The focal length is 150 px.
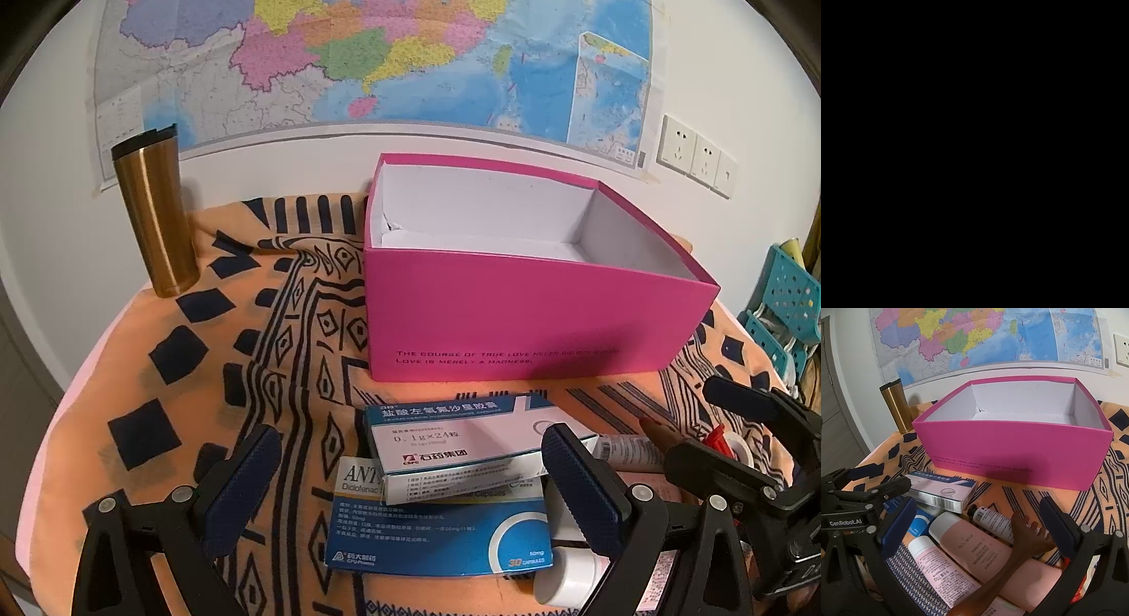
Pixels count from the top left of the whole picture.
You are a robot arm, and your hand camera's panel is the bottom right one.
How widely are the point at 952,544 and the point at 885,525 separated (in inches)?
3.55

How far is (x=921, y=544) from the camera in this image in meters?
0.14

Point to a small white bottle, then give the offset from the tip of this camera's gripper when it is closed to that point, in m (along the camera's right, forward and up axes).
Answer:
(994,522), offset (0.020, 0.027, -0.039)

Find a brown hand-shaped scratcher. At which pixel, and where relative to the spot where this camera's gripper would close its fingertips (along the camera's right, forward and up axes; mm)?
(1021,545), offset (43, -5, -53)

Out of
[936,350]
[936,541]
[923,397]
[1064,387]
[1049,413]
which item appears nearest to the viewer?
[936,541]

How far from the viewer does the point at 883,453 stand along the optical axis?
1.320ft

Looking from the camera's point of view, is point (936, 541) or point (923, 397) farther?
point (923, 397)

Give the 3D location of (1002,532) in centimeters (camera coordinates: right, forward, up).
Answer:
(3.1, 14.9, -8.0)

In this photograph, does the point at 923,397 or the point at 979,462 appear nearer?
the point at 979,462

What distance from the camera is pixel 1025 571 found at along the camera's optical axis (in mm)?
107

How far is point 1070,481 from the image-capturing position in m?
0.17

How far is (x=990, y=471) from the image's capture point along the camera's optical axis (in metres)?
0.22

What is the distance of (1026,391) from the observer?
0.32 meters

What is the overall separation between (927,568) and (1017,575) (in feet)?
0.30

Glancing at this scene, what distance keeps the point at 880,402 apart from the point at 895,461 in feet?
2.09

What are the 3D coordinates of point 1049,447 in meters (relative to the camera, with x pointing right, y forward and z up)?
(0.084, 0.148, 0.015)

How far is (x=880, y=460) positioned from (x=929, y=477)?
262 mm

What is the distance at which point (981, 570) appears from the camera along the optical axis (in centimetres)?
11.4

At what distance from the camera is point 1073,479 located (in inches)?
6.42
